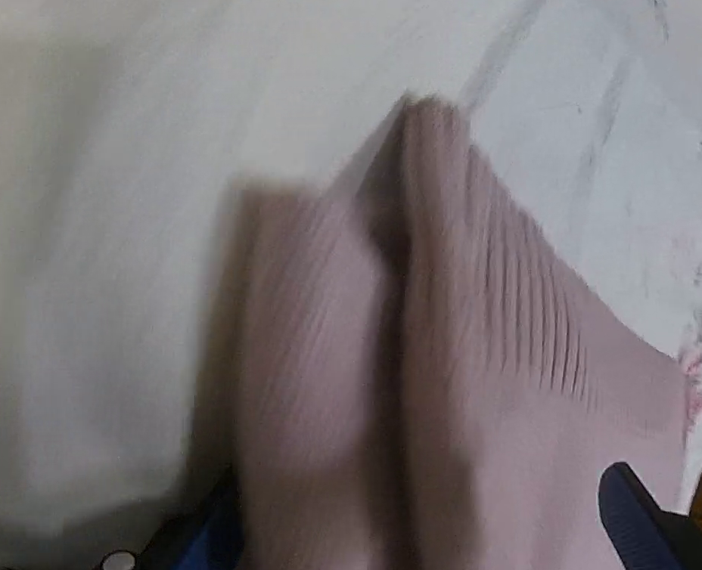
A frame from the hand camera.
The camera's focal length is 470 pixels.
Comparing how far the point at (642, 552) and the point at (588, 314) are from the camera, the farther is the point at (588, 314).
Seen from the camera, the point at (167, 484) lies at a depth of 8 cm.
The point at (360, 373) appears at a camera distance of 10 cm.
